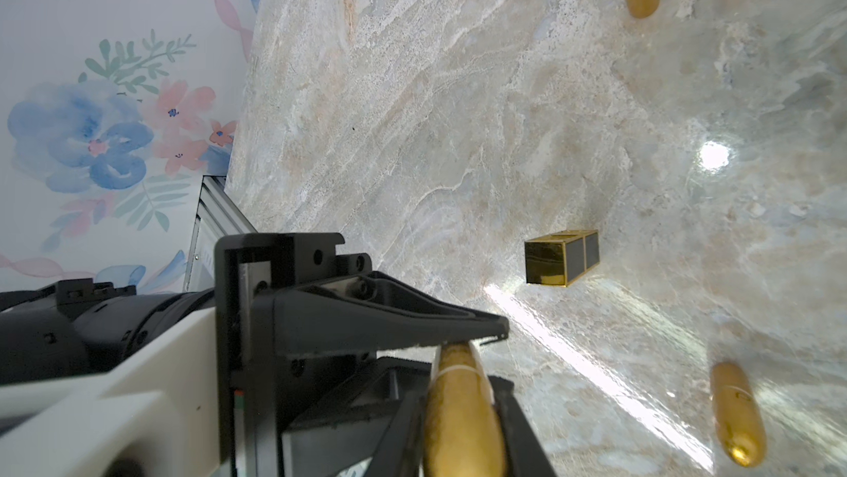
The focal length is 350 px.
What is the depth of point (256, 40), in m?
0.486
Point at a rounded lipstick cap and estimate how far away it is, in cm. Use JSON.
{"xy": [461, 419], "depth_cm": 7.5}
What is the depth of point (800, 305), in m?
0.184
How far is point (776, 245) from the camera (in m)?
0.189
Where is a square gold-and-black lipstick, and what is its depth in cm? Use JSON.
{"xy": [560, 258], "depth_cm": 18.0}
